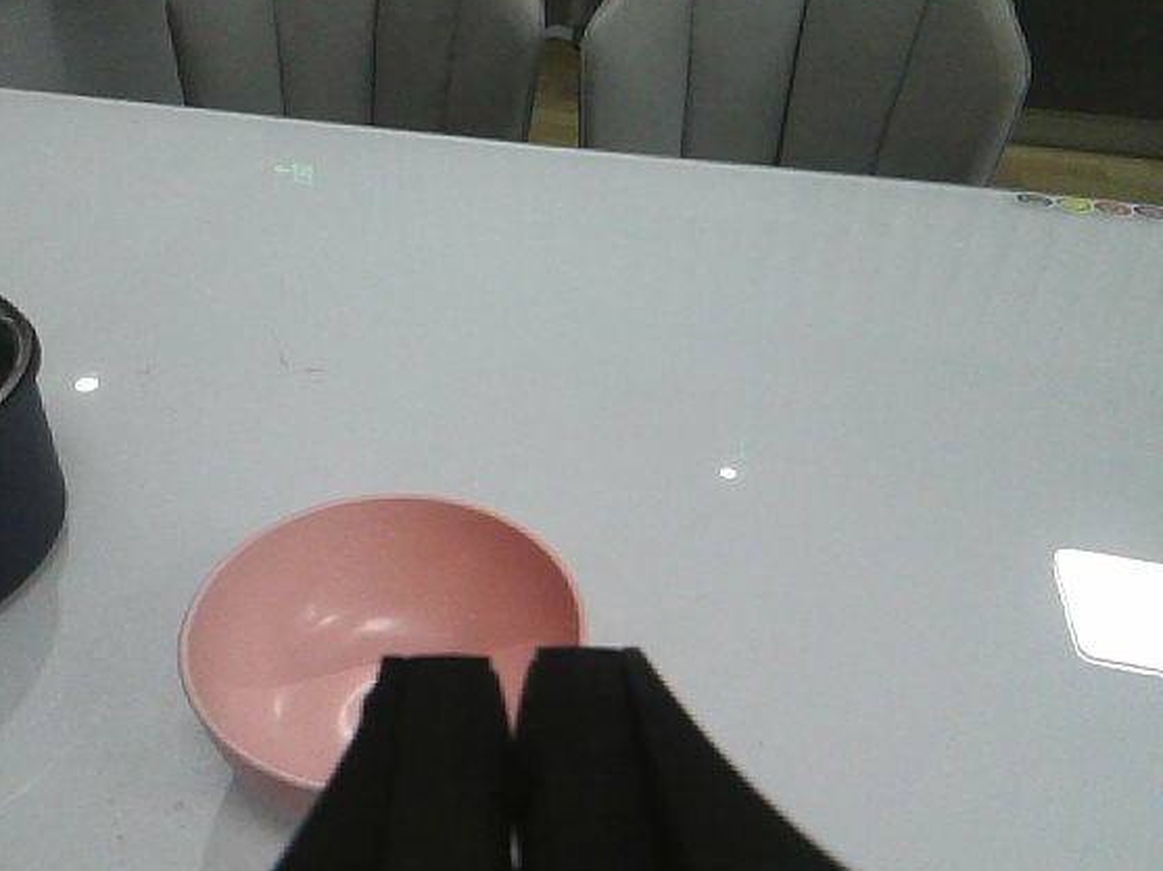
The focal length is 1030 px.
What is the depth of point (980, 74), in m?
1.080
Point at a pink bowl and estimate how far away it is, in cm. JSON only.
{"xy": [353, 583], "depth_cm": 39.7}
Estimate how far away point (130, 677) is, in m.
0.399
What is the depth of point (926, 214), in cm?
77.3
